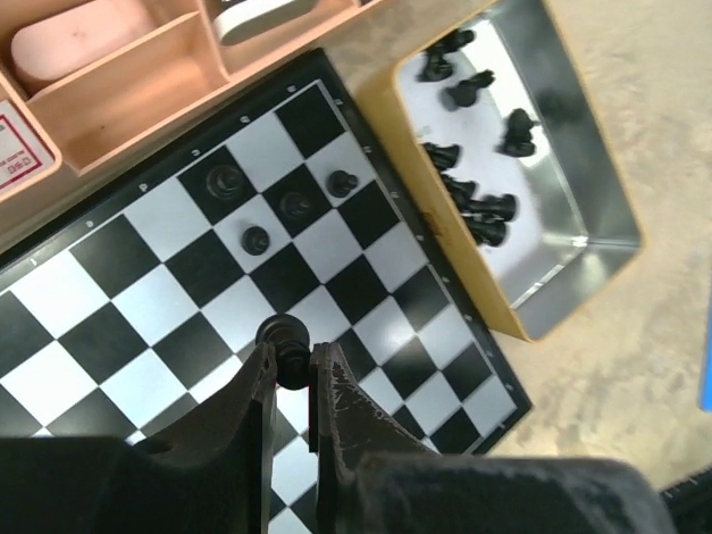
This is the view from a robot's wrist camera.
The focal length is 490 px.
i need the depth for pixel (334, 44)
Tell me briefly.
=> It's 289mm away.
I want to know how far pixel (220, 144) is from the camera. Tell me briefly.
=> Roughly 252mm.
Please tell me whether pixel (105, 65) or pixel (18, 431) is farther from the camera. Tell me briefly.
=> Pixel (18, 431), I'd say.
